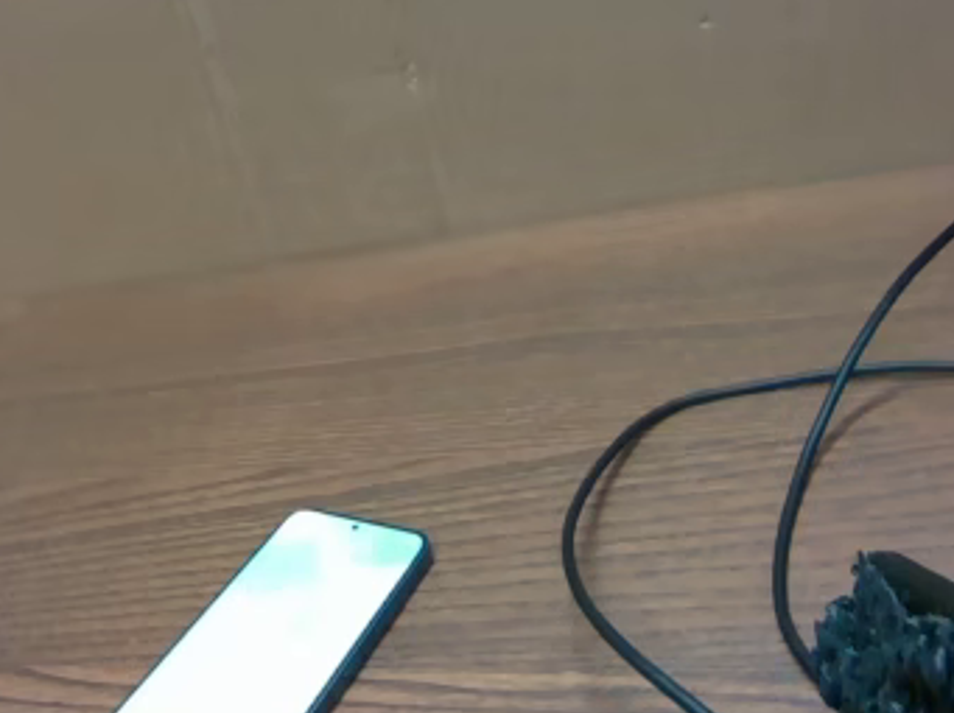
What's the distance between the gripper's fingertips and the phone at (228, 708)? Answer in a sentence. -> I estimate 26.1 centimetres.
